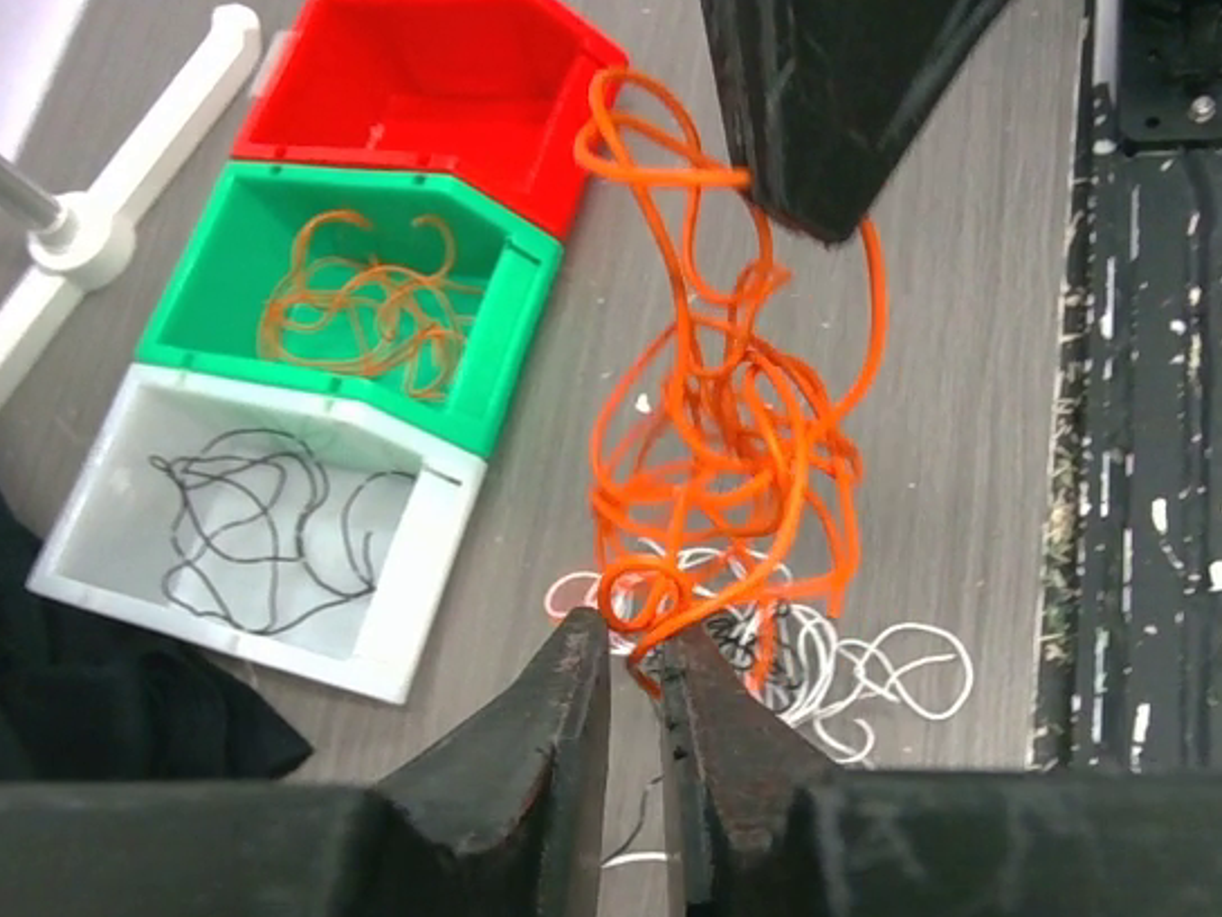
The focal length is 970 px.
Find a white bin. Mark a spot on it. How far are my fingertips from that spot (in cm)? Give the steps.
Where the fingertips would meet: pixel (630, 632), depth ≈ 14.9 cm
White bin: pixel (320, 572), depth ≈ 49.2 cm
Forward = object depth - fingertip depth = 49.2 - 14.9 = 34.3 cm
Right of the fingertips ≈ -16.3 cm
Down from the fingertips ≈ 1.0 cm
Total distance = √(forward² + right² + down²) = √(34.3² + (-16.3)² + 1.0²) = 38.0 cm
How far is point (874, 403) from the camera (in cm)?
45.1
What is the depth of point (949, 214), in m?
0.474
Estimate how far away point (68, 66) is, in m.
0.709
